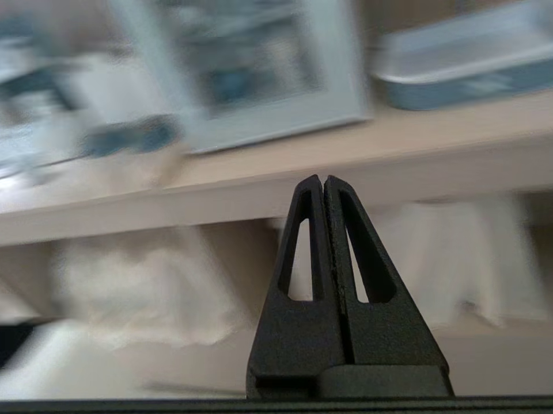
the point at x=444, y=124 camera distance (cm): 58
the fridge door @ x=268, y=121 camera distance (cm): 71
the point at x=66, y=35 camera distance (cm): 103
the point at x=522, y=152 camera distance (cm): 51
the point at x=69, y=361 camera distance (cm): 146
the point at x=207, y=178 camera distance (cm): 71
